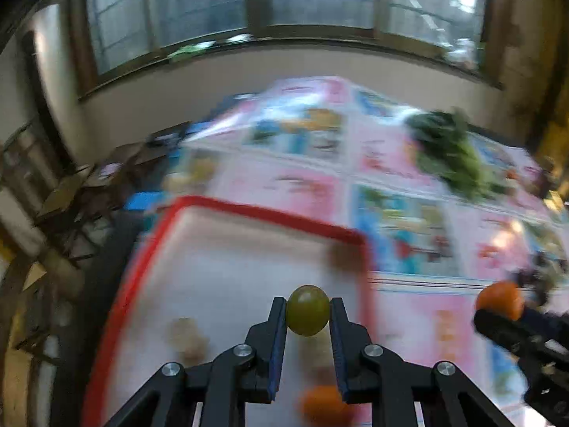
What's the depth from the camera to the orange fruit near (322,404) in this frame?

4.8 inches.

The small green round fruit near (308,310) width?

I'd say 0.8 inches.

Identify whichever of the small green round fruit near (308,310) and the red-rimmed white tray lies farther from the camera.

The red-rimmed white tray.

